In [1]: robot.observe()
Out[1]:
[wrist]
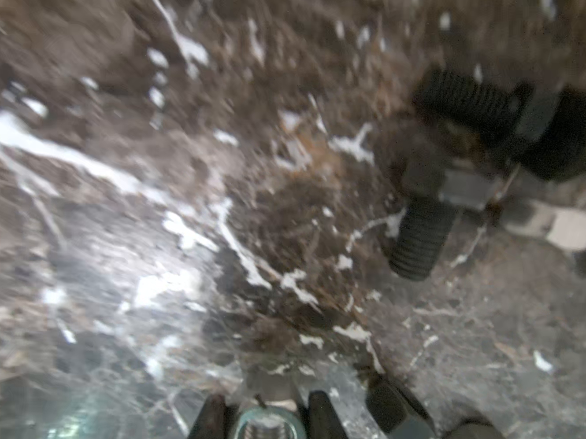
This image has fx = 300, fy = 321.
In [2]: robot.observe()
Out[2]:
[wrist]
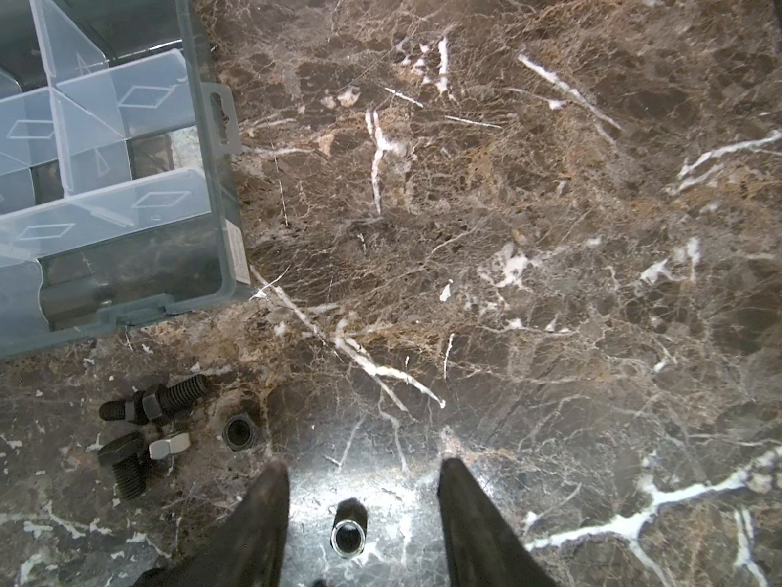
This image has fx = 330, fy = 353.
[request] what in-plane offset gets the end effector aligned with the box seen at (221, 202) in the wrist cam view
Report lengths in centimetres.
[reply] 8.2 centimetres left and 4.7 centimetres up
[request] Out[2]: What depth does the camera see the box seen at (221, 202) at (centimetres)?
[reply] 18.5 centimetres
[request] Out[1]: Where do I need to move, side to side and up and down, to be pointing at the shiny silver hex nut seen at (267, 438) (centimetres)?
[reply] 0.0 centimetres left and 0.3 centimetres down
